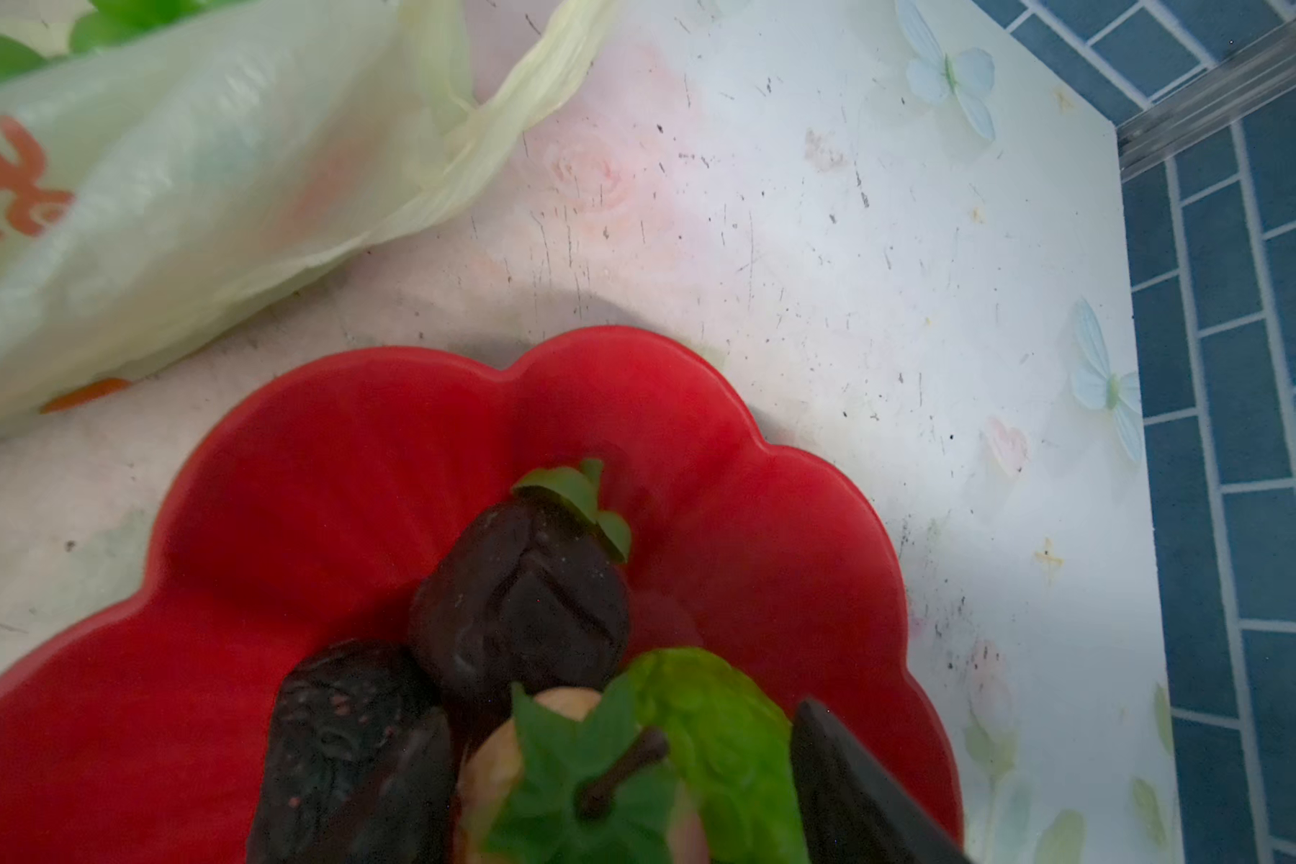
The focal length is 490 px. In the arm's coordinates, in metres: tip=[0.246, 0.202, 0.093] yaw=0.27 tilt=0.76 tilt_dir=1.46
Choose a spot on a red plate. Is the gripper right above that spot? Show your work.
Red plate: at (103, 757)
Going straight down, the gripper lands at: (570, 693)
Error right in the image ≈ -0.097 m
Error up in the image ≈ -0.006 m
Image right, in the arm's axes = (cos(yaw), sin(yaw)) = (cos(0.27), sin(0.27)) = (0.964, 0.267)
Image up, in the arm's axes = (-sin(yaw), cos(yaw)) = (-0.267, 0.964)
Move = error right · image right + error up · image up = -0.097 · (0.964, 0.267) + (-0.006) · (-0.267, 0.964) = (-0.092, -0.032) m
Target = tip + move = (0.246, 0.202) + (-0.092, -0.032) = (0.154, 0.170) m
Length of the move = √((-0.092)² + (-0.032)²) = 0.097 m
Lined up (within 0.02 m)? 0.097 ≥ 0.02, so no
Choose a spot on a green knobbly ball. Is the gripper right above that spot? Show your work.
Green knobbly ball: at (727, 727)
Going straight down, the gripper lands at: (570, 693)
Error right in the image ≈ 0.039 m
Error up in the image ≈ -0.009 m
Image right, in the arm's axes = (cos(yaw), sin(yaw)) = (cos(0.27), sin(0.27)) = (0.964, 0.267)
Image up, in the arm's axes = (-sin(yaw), cos(yaw)) = (-0.267, 0.964)
Move = error right · image right + error up · image up = 0.039 · (0.964, 0.267) + (-0.009) · (-0.267, 0.964) = (0.040, 0.002) m
Target = tip + move = (0.246, 0.202) + (0.040, 0.002) = (0.286, 0.204) m
Length of the move = √(0.040² + 0.002²) = 0.040 m
Lined up (within 0.02 m)? 0.040 ≥ 0.02, so no
